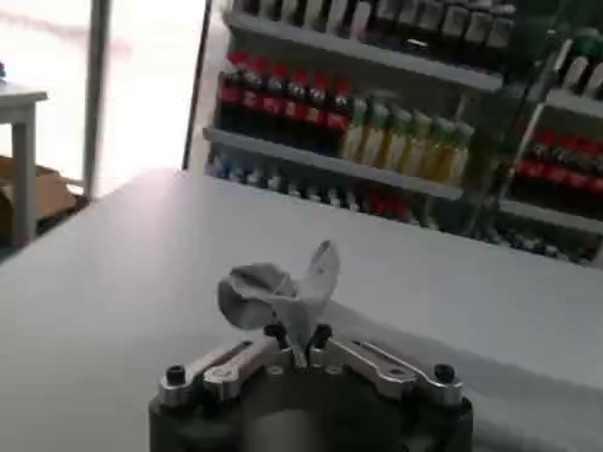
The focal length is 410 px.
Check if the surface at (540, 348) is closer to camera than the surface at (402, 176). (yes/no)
Yes

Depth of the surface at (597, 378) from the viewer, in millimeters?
361

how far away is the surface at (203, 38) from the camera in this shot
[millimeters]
1140

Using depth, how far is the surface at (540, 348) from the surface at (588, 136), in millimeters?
1649

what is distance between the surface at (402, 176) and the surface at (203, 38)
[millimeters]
745

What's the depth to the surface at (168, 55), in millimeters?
1850

